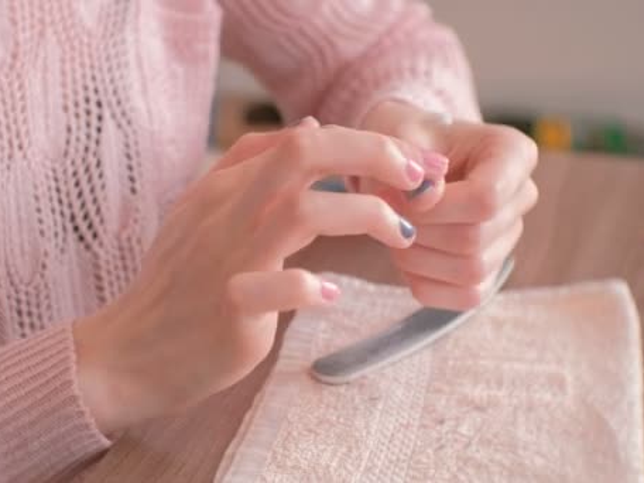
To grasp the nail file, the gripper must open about 0.016 m.
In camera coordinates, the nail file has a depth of 0.662 m.
